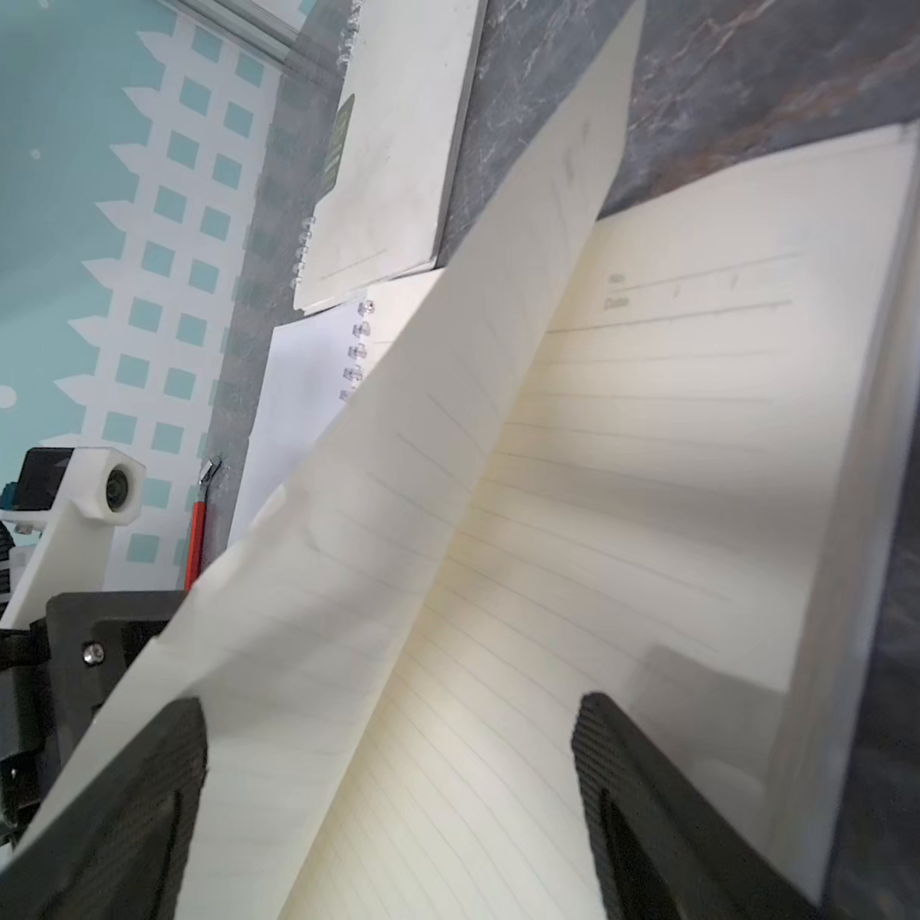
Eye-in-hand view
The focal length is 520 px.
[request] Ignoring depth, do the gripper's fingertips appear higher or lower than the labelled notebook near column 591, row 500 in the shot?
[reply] lower
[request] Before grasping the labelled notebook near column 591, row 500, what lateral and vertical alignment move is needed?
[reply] right 4.9 cm; up 2.1 cm
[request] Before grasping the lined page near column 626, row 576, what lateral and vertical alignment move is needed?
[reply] right 5.2 cm; up 1.2 cm
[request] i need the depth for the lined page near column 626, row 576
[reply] 11.5 cm
